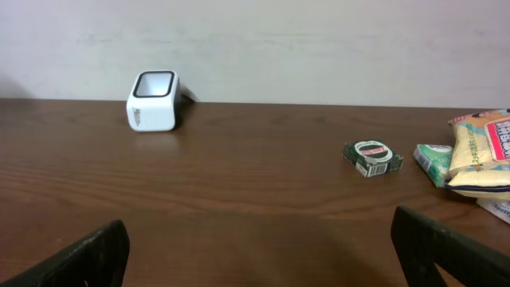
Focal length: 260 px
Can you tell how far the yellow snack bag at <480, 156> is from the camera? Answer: 0.331 m.
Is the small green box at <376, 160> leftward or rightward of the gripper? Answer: Right.
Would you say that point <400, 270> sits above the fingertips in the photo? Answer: No.
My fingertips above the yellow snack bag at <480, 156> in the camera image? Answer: No.
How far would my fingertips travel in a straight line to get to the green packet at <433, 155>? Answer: 0.388 m.
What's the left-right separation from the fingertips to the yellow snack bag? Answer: Right by 0.293 m.
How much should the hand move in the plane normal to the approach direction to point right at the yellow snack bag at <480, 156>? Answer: Right by 0.293 m; down by 0.083 m.
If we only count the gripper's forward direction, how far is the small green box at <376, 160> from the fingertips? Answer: 0.260 m.
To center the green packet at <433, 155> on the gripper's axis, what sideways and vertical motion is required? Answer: Right by 0.264 m; down by 0.103 m.
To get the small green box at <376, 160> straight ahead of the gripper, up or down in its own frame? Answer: Down.
